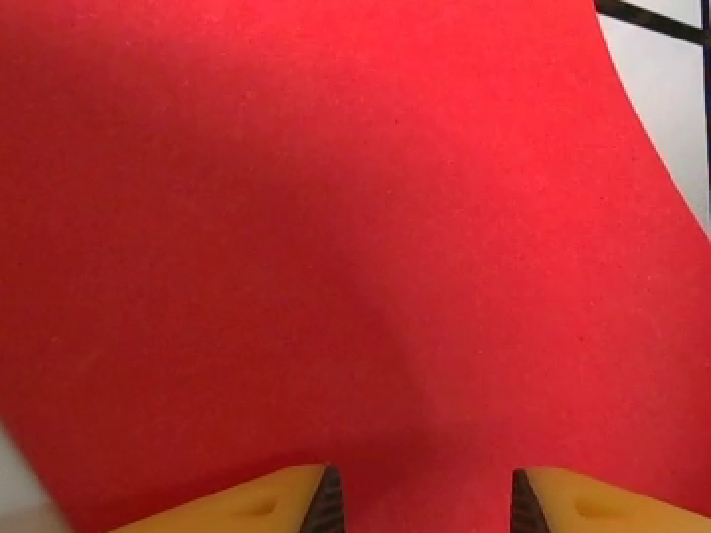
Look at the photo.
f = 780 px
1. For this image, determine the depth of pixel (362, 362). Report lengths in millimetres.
105
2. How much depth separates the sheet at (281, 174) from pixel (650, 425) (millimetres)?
40
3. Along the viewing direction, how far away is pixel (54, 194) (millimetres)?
83
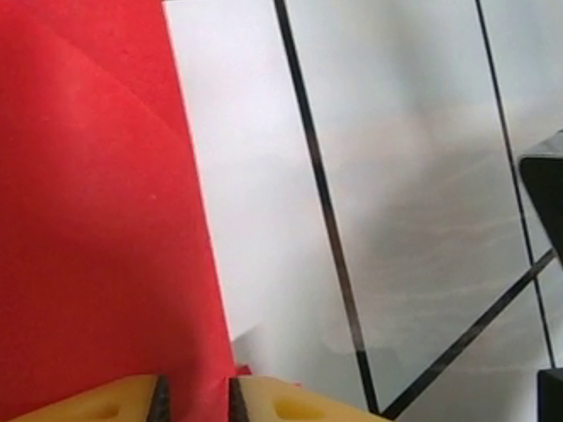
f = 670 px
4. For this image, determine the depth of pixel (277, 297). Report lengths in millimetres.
133
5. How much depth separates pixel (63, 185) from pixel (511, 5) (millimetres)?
154
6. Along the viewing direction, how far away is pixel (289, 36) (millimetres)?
141
